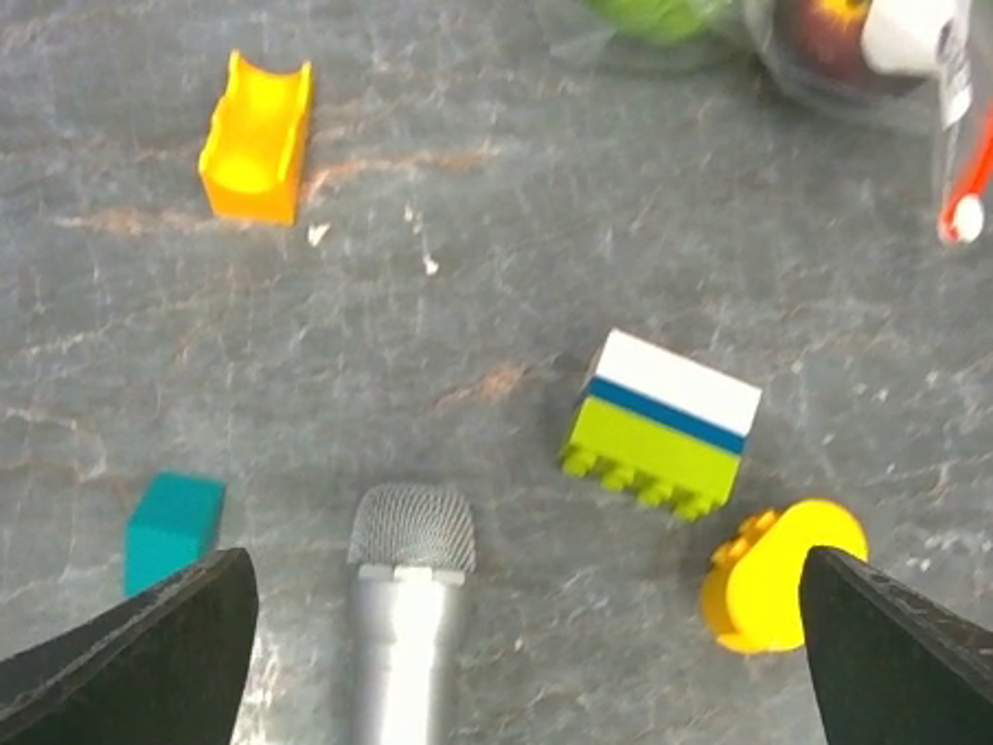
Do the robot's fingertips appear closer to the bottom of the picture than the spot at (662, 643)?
no
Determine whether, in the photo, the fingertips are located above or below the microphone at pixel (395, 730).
above
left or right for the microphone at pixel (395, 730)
left
